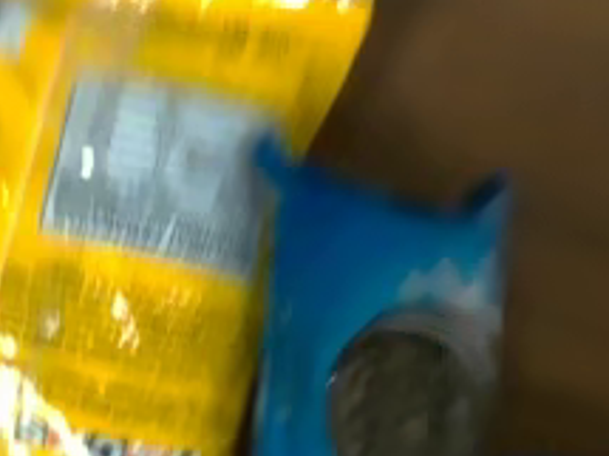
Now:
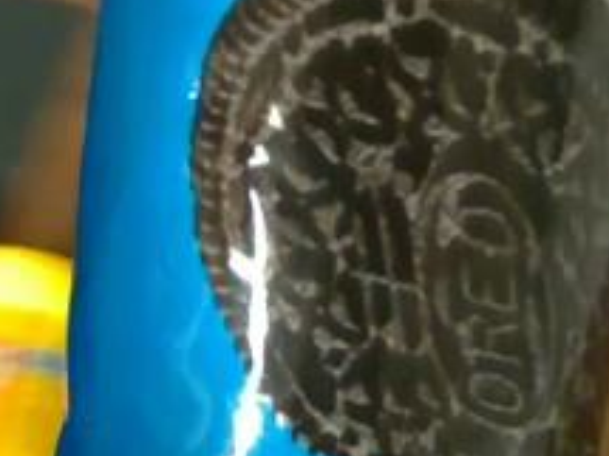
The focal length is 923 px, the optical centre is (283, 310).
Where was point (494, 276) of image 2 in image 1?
moved
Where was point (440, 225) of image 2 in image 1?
moved
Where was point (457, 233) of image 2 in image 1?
moved
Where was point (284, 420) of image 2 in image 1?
moved
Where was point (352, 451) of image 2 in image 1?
moved
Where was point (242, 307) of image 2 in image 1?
moved
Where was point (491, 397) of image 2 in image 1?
moved
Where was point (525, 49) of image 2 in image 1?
moved
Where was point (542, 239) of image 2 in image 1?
moved
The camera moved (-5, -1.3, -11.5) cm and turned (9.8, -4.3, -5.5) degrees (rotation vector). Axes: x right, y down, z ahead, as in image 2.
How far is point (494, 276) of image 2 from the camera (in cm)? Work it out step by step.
Same point in image 1: it moved, so can't triangulate
Depth: about 6.3 cm
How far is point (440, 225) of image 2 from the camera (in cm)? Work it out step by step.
Same point in image 1: it moved, so can't triangulate
Depth: about 6.2 cm
